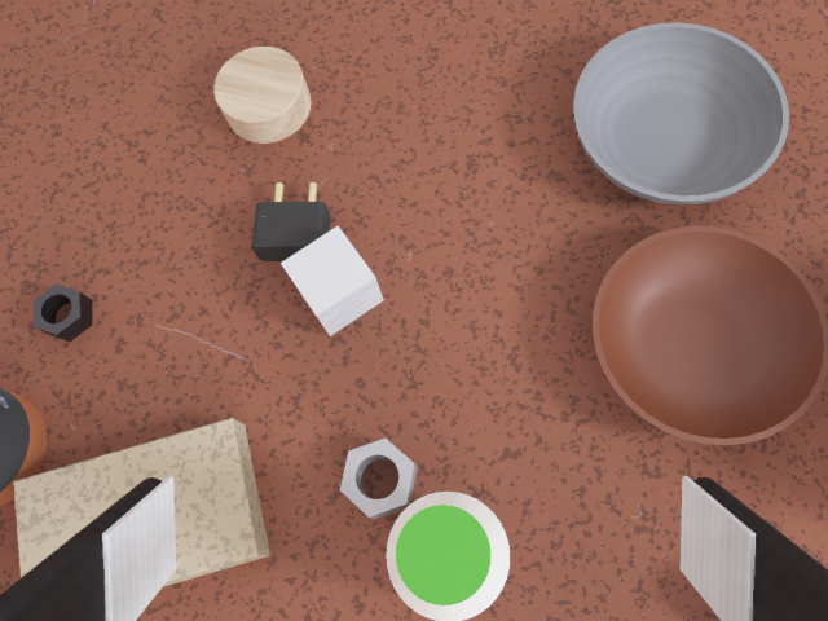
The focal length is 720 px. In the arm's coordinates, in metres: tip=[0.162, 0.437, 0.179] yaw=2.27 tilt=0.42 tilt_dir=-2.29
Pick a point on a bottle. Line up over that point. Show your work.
Bottle: at (448, 556)
Going straight down, the gripper lands at: (447, 537)
Offset right in the image ~ 0.000 m
Offset up in the image ~ -0.006 m
Image right, in the arm's axes = (cos(yaw), sin(yaw)) = (cos(2.27), sin(2.27)) = (-0.644, 0.765)
Image up, in the arm's axes = (-sin(yaw), cos(yaw)) = (-0.765, -0.644)
Move = offset right * image right + offset up * image up = 0.000 * (-0.644, 0.765) + (-0.006) * (-0.765, -0.644) = (0.005, 0.004) m
Target = tip + move = (0.162, 0.437) + (0.005, 0.004) = (0.167, 0.441) m
Distance to move = sqrt(0.005**2 + 0.004**2) = 0.006 m
Lined up already (within 0.02 m)? 0.006 < 0.02, so yes
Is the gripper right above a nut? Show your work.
Nut: at (362, 462)
Going straight down, the gripper lands at: (447, 537)
Offset right in the image ~ -0.043 m
Offset up in the image ~ 0.037 m
Image right, in the arm's axes = (cos(yaw), sin(yaw)) = (cos(2.27), sin(2.27)) = (-0.644, 0.765)
Image up, in the arm's axes = (-sin(yaw), cos(yaw)) = (-0.765, -0.644)
Move = offset right * image right + offset up * image up = -0.043 * (-0.644, 0.765) + 0.037 * (-0.765, -0.644) = (-0.001, -0.057) m
Target = tip + move = (0.162, 0.437) + (-0.001, -0.057) = (0.161, 0.380) m
Distance to move = sqrt((-0.001)**2 + (-0.057)**2) = 0.057 m
Lined up (within 0.02 m)? 0.057 >= 0.02, so no
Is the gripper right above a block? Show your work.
Block: at (334, 280)
Going straight down, the gripper lands at: (447, 537)
Offset right in the image ~ -0.056 m
Offset up in the image ~ 0.123 m
Image right, in the arm's axes = (cos(yaw), sin(yaw)) = (cos(2.27), sin(2.27)) = (-0.644, 0.765)
Image up, in the arm's axes = (-sin(yaw), cos(yaw)) = (-0.765, -0.644)
Move = offset right * image right + offset up * image up = -0.056 * (-0.644, 0.765) + 0.123 * (-0.765, -0.644) = (-0.058, -0.122) m
Target = tip + move = (0.162, 0.437) + (-0.058, -0.122) = (0.104, 0.315) m
Distance to move = sqrt((-0.058)**2 + (-0.122)**2) = 0.135 m
Lined up (within 0.02 m)? 0.135 >= 0.02, so no
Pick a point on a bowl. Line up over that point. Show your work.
Bowl: at (710, 335)
Going straight down, the gripper lands at: (447, 537)
Offset right in the image ~ 0.129 m
Offset up in the image ~ 0.099 m
Image right, in the arm's axes = (cos(yaw), sin(yaw)) = (cos(2.27), sin(2.27)) = (-0.644, 0.765)
Image up, in the arm's axes = (-sin(yaw), cos(yaw)) = (-0.765, -0.644)
Move = offset right * image right + offset up * image up = 0.129 * (-0.644, 0.765) + 0.099 * (-0.765, -0.644) = (-0.159, 0.035) m
Target = tip + move = (0.162, 0.437) + (-0.159, 0.035) = (0.003, 0.472) m
Distance to move = sqrt((-0.159)**2 + 0.035**2) = 0.163 m
Lined up already (within 0.02 m)? 0.163 >= 0.02, so no
